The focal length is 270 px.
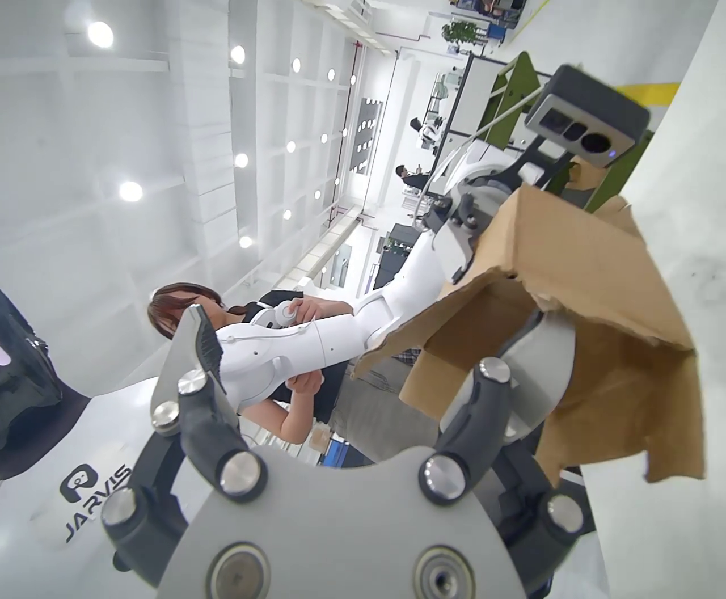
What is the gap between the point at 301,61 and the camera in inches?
178.56

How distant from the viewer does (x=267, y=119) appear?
171.51 inches

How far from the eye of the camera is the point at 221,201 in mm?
4180

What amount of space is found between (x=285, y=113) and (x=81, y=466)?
5.474 metres

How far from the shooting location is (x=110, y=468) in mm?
234

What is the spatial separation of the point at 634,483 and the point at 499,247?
0.323 m

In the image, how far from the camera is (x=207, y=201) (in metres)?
3.977

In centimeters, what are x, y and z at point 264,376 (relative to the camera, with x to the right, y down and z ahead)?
(-15.9, 15.8, 45.0)

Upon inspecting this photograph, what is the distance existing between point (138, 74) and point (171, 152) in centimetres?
90.6

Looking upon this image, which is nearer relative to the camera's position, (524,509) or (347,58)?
(524,509)

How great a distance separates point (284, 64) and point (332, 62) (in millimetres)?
1297

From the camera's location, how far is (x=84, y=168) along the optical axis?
274.2 cm

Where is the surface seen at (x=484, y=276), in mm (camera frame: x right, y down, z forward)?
(54, -3, 115)

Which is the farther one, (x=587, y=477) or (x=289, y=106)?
(x=289, y=106)

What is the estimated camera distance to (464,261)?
0.156 metres

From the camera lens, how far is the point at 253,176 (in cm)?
442.2

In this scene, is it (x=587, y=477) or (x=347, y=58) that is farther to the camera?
(x=347, y=58)
